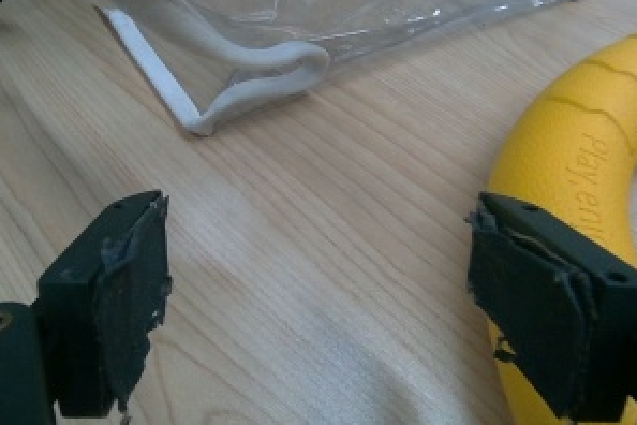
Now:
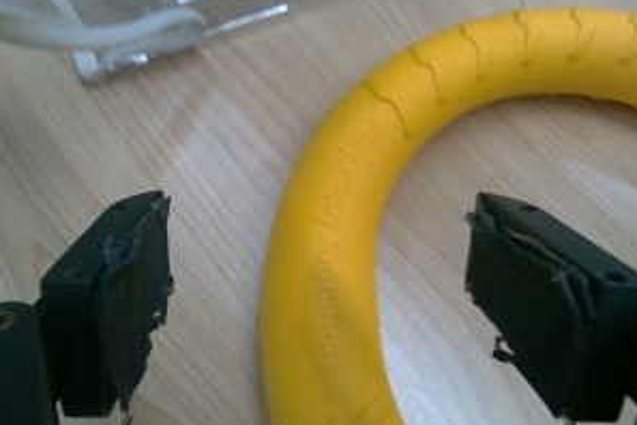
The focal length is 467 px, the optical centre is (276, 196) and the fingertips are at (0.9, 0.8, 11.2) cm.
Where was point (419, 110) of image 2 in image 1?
[635, 122]
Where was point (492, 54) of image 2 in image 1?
out of view
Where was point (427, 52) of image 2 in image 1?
[619, 60]
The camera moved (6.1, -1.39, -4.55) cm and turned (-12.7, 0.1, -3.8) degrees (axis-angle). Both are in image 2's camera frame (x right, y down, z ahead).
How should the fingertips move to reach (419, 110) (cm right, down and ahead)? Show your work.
In image 1: (635, 122)
Lens distortion: small
Without the rotation = (635, 122) rotated by (12.7, -0.1, 3.8) degrees = (662, 37)
Disparity in x = 662 - 419 = 243 px
Pixels from centre = 662 - 276 = 386 px
Depth = (focal length * move right - pixels from centre * move ahead) / disparity = (467 * 6.1 - 386 * (-4.55)) / 243 = (2848.7 - (-1756.3)) / 243 = 4605 / 243 = 19.0 cm
Right of the camera = (x - centre x) * depth / focal length = (419 - 276) * 19.0 / 467 = 5.8 cm
Down from the camera = (y - centre y) * depth / focal length = (110 - 196) * 19.0 / 467 = -3.5 cm
Offset = (right, down, depth) - fingertips = (5.8, -3.5, 19.0) - (0.9, 0.8, 11.2) = (4.9, -4.3, 7.8) cm
Is that point where the fingertips would close? no
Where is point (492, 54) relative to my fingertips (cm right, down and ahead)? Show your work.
In image 1: out of view, so can't triangulate
Estimated depth ~ 19.8 cm
Right of the camera = (x - centre x) * depth / focal length = (492 - 276) * 19.8 / 467 = 9.2 cm
Down from the camera = (y - centre y) * depth / focal length = (54 - 196) * 19.8 / 467 = -6.0 cm
Offset = (right, down, depth) - fingertips = (9.2, -6.0, 19.8) - (0.9, 0.8, 11.2) = (8.3, -6.8, 8.6) cm
Is that point where the fingertips would close? no
